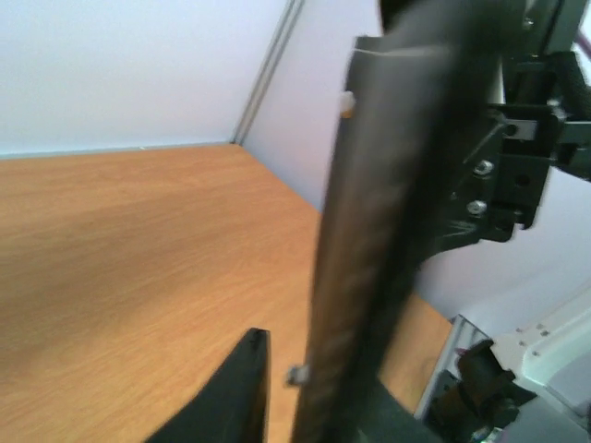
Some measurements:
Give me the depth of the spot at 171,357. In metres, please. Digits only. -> 0.43
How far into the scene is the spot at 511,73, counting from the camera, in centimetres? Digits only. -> 22
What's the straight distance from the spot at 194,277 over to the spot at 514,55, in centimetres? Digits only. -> 47
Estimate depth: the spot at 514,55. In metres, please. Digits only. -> 0.22
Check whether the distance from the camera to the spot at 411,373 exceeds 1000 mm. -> no
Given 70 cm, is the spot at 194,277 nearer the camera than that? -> yes
